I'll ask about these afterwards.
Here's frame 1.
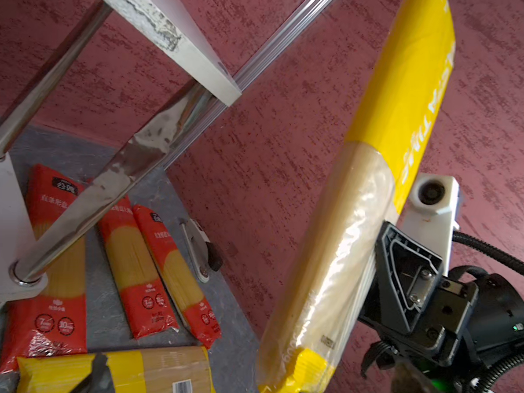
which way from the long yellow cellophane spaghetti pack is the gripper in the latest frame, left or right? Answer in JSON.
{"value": "left"}
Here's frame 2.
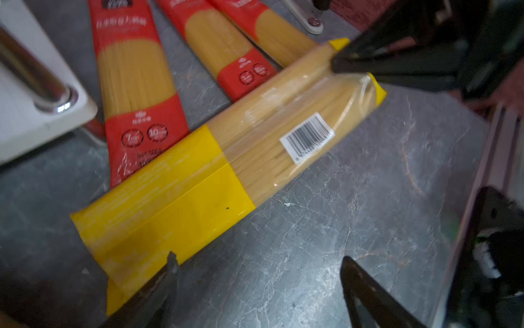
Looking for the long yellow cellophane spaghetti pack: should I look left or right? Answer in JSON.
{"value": "left"}
